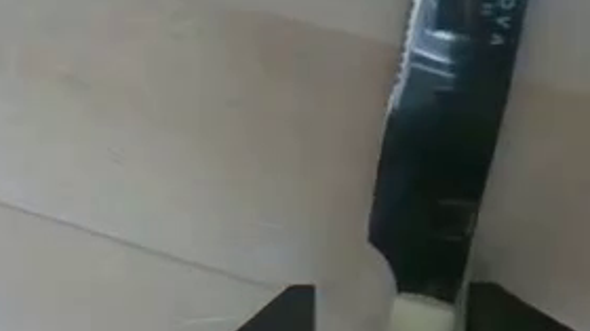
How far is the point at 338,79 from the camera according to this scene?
97 mm

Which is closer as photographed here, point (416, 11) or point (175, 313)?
point (416, 11)

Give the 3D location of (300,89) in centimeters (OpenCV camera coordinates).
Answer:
(0.1, -1.1, 9.8)

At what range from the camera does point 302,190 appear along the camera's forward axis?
0.103 metres

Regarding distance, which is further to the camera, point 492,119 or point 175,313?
point 175,313

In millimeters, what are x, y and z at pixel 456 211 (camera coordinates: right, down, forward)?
(23, 7, 97)

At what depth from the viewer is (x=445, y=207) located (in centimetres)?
9.7

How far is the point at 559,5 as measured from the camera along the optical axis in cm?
8.7

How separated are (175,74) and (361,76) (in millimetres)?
27

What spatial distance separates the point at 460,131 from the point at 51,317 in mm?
76

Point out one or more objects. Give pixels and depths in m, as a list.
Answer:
- knife (464, 41): 0.090 m

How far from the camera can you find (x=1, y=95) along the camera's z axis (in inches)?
4.31

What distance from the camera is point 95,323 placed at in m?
0.118

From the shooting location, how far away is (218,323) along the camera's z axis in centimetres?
11.3

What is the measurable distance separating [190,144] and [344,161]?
0.024 meters

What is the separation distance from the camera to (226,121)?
0.336 ft
